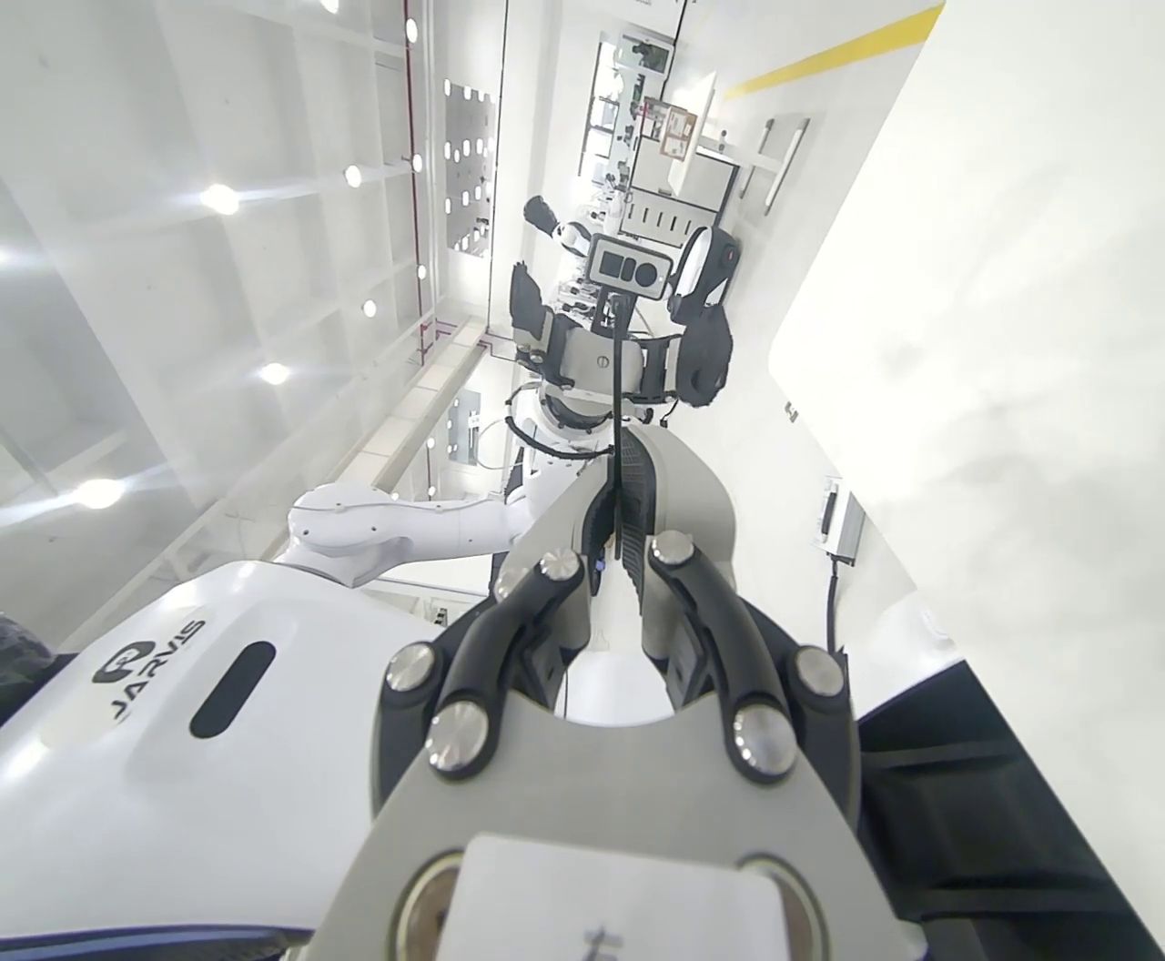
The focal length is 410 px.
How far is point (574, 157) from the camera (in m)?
6.635
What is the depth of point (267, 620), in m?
0.359
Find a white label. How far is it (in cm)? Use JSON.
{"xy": [523, 899], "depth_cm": 4.4}
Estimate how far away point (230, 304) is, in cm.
427.8
